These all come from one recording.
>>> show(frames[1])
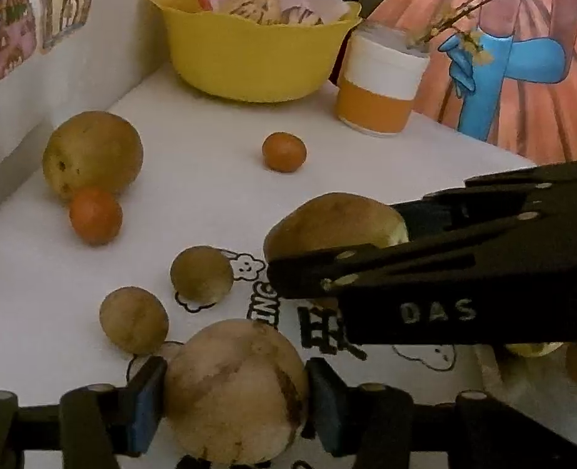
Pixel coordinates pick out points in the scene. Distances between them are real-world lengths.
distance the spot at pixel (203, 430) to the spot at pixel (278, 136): 25.6 centimetres
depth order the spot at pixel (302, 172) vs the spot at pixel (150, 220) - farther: the spot at pixel (302, 172)
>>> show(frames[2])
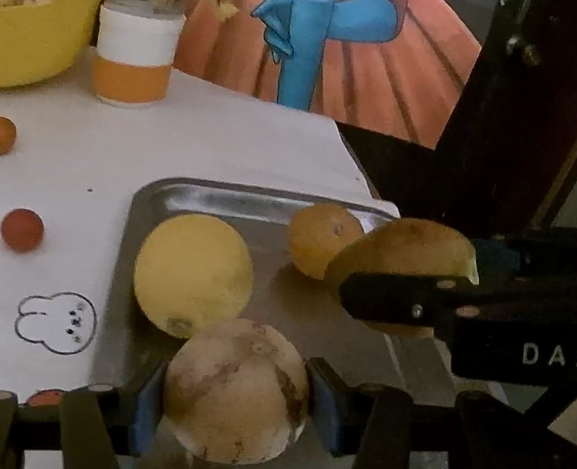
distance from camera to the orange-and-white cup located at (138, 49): 38.1 centimetres
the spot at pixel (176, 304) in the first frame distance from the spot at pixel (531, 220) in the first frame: 15.4 centimetres
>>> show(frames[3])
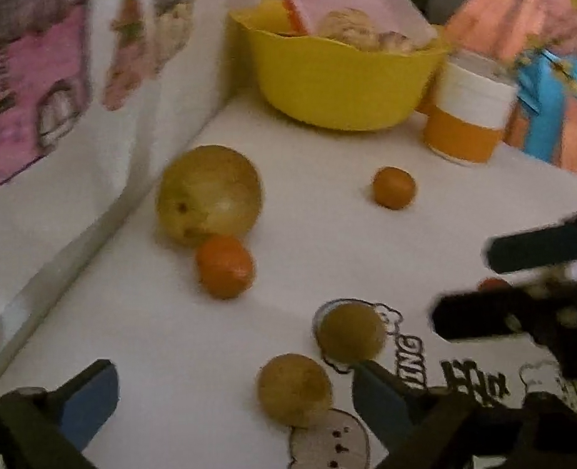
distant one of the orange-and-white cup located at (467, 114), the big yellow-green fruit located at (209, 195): the orange-and-white cup
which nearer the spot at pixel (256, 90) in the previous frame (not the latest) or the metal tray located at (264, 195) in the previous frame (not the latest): the metal tray located at (264, 195) in the previous frame (not the latest)
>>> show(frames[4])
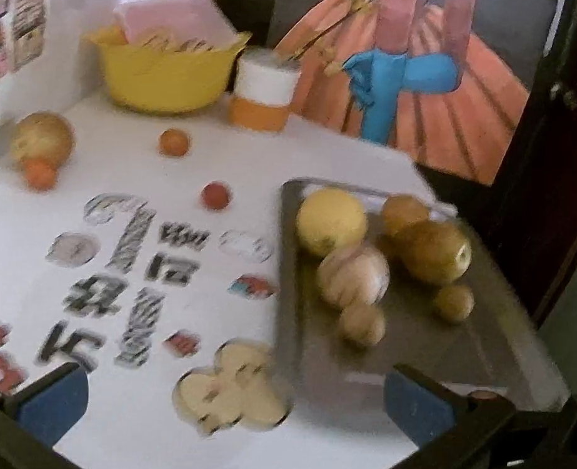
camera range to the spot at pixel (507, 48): 87.3 centimetres
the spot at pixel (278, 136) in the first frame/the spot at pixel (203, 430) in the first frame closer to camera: the spot at pixel (203, 430) in the first frame
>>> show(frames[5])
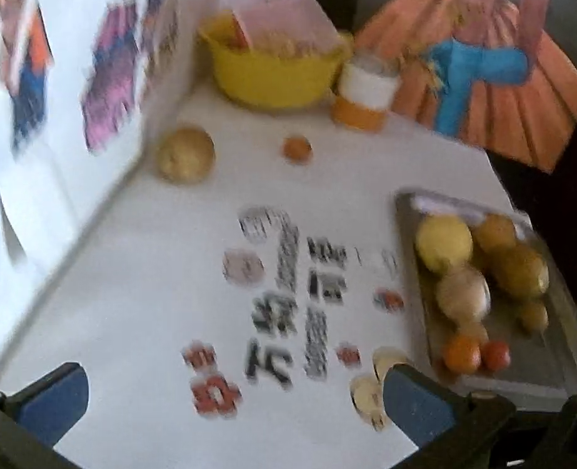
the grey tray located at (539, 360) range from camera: 37.2 centimetres
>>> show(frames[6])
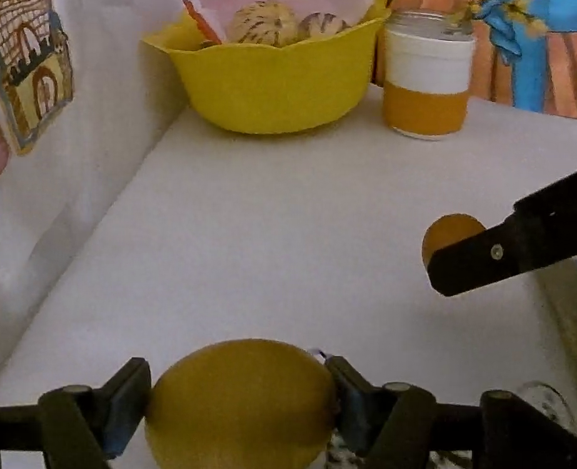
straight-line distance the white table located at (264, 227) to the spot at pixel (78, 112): 13.6 centimetres
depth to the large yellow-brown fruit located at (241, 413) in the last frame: 11.6 centimetres
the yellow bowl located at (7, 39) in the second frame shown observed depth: 31.5 centimetres
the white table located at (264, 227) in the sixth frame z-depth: 28.5 centimetres
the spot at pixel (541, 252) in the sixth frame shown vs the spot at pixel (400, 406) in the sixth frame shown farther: the spot at pixel (541, 252) in the sixth frame shown
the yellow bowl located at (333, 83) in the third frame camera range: 37.2 centimetres
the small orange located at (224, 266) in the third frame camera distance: 21.0 centimetres
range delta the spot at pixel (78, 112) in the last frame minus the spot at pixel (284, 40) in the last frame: -5.5 centimetres
